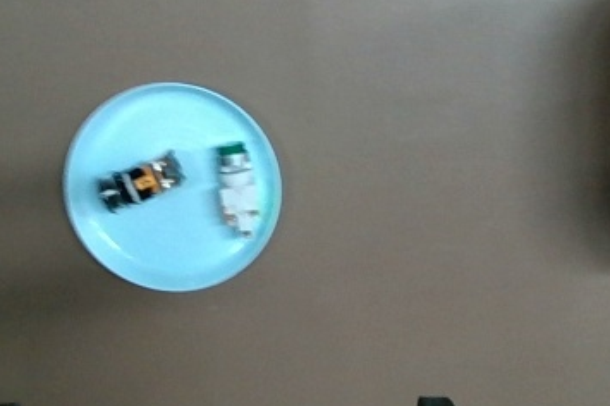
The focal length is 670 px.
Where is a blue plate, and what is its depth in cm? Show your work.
Pixel: (170, 245)
Endpoints: (95, 110), (248, 263)
Size in pixels = sqrt((248 - 95)**2 + (263 - 110)**2) = 216 px
True size ~ 18.9 cm
Distance = focal length * true size / size in pixels = 670 * 18.9 / 216 = 58.6 cm
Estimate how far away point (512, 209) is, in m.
0.60
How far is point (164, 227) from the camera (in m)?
0.60
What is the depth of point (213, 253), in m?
0.60
